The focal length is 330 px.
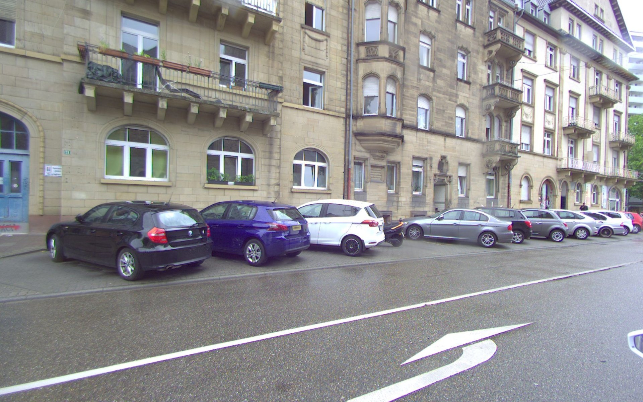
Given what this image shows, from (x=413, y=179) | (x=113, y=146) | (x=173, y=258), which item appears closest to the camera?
(x=173, y=258)

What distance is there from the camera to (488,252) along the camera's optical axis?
11.1 meters

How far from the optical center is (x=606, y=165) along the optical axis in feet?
114

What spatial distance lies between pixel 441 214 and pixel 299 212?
7320 mm

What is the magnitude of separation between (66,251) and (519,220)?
1418cm

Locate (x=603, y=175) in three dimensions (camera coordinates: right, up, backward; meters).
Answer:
(28.67, 2.75, -33.81)

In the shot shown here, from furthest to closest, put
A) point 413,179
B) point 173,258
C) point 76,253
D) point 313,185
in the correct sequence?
point 413,179, point 313,185, point 76,253, point 173,258

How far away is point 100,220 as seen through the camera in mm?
6622

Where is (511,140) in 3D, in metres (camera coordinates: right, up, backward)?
(14.25, 4.60, -25.04)

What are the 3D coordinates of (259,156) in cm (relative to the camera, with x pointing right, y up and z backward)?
(-271, 189, -1391)

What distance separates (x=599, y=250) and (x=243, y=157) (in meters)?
15.4

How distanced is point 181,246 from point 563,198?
111ft

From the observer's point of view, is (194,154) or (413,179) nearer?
(194,154)

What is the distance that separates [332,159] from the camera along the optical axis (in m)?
16.3

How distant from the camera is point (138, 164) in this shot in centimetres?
1179

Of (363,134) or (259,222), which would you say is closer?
(259,222)

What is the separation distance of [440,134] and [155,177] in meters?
16.2

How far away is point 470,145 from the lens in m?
22.2

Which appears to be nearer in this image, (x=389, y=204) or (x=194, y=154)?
(x=194, y=154)

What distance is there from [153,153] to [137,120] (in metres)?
1.29

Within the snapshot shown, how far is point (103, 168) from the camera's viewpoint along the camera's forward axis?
11.3 meters

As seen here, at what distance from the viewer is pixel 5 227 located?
10266 mm

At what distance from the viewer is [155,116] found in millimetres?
11780
